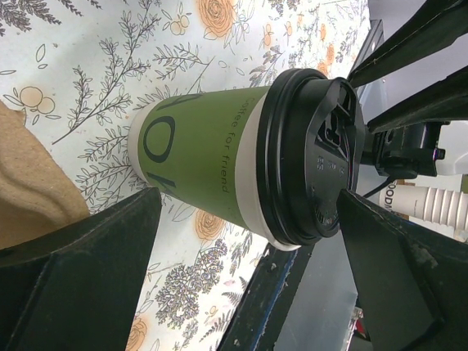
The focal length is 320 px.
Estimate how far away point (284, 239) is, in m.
0.14
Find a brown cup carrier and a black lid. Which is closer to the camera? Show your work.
Brown cup carrier: pixel (39, 201), depth ≈ 9.8 cm
Black lid: pixel (310, 125), depth ≈ 13.0 cm
Compare the depths: 9.8 < 13.0
Closer: brown cup carrier
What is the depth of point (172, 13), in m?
0.22
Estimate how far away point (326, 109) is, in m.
0.14
